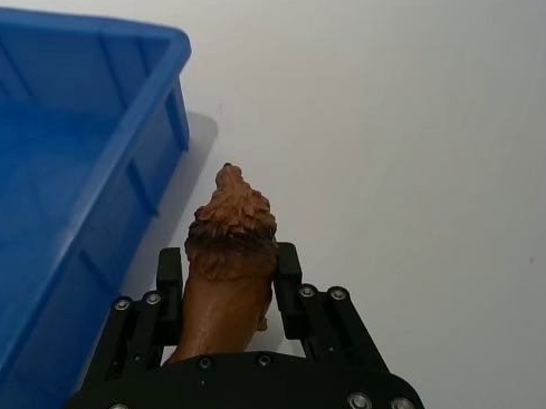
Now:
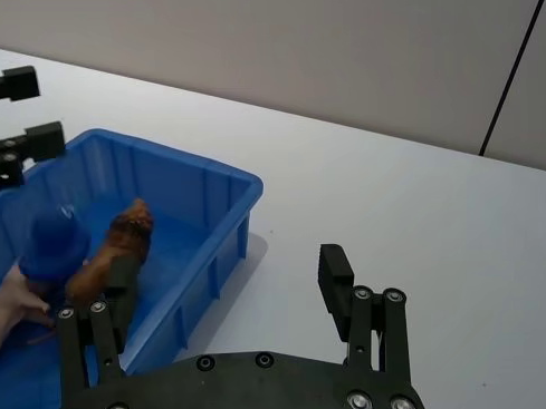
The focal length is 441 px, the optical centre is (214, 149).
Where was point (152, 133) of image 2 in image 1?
[47, 4]
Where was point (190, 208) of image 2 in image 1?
[101, 95]
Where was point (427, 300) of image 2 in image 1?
[438, 158]
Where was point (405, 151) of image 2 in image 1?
out of view
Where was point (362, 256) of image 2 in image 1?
[345, 116]
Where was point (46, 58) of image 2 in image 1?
out of view
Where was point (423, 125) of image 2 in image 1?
out of view
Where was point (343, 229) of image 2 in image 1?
[315, 83]
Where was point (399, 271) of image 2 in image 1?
[396, 126]
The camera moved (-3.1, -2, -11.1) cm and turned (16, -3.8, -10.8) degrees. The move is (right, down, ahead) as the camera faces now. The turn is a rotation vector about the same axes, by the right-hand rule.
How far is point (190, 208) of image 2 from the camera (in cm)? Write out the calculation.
Match in image 1: (101, 95)
Lens distortion: small
Without the rotation = (101, 95) rotated by (-16, 3.8, 10.8) degrees = (132, 201)
Disparity in x = 132 - 190 = -58 px
Pixels from centre = 132 - 214 = -82 px
Depth = (focal length × move right - pixels from centre × move ahead) / disparity = (441 × (-3.1) - (-82) × (-11.1)) / (-58) = (-1367.1 - 910.2) / (-58) = -2277.3 / (-58) = 39.3 cm
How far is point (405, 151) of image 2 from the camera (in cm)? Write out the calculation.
Match in image 1: out of view, so can't triangulate
Depth ≈ 49.7 cm
